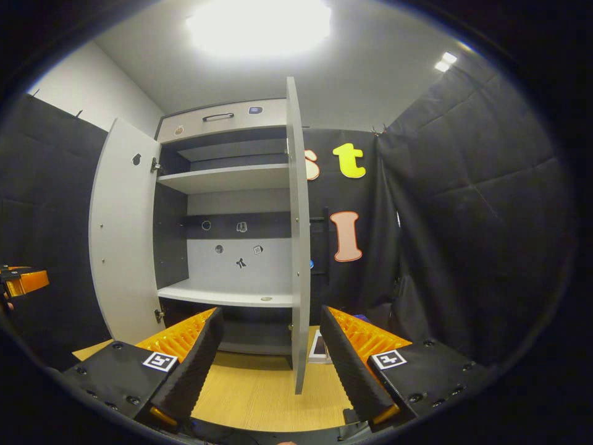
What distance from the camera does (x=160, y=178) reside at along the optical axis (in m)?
0.547

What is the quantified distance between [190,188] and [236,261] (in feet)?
1.300

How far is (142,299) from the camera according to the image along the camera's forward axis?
1.357 feet

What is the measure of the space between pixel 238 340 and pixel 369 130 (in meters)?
1.632

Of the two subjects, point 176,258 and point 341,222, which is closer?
point 176,258

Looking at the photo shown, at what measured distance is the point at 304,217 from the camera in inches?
11.07

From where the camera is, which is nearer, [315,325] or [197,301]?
[197,301]

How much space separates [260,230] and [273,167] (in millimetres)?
336

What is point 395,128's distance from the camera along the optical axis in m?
0.964

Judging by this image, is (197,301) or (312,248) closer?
(197,301)

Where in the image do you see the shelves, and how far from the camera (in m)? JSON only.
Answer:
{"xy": [227, 297], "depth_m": 0.553}

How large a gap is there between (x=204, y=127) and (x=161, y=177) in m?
0.248

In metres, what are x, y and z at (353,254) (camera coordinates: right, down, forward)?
(0.325, 0.200, 1.075)

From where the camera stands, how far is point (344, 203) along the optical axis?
1.131 metres

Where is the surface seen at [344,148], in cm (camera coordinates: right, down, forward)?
(33.4, -55.7, 121.2)

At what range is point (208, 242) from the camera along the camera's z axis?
789 mm

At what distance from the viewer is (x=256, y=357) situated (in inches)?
21.50

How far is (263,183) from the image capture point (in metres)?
0.737
